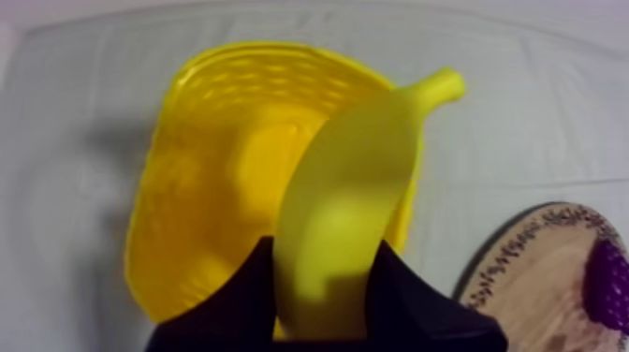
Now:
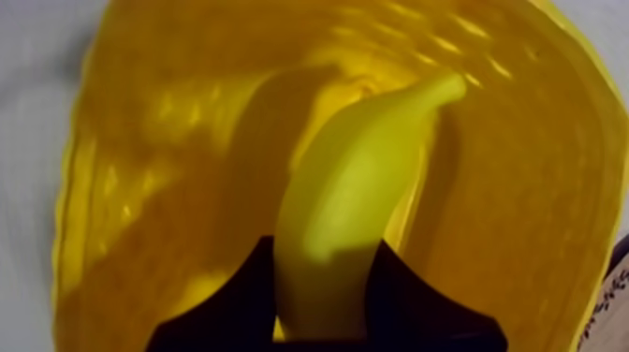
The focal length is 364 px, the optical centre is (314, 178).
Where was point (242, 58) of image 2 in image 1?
[227, 109]
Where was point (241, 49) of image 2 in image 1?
[226, 104]
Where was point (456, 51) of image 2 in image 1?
[340, 97]
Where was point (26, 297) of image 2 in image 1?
[73, 266]
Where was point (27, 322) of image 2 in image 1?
[70, 286]
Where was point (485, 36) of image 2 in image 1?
[348, 87]
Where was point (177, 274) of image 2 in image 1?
[187, 231]
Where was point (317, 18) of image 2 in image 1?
[266, 86]
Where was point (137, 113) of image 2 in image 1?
[174, 131]
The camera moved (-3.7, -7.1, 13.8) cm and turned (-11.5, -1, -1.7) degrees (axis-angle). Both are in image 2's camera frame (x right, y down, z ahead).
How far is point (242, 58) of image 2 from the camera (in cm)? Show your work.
In image 1: (227, 109)
Lens distortion: too large to triangulate
Estimated depth ≈ 17.2 cm
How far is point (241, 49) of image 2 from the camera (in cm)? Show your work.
In image 1: (226, 104)
Lens distortion: too large to triangulate
Estimated depth ≈ 16.6 cm
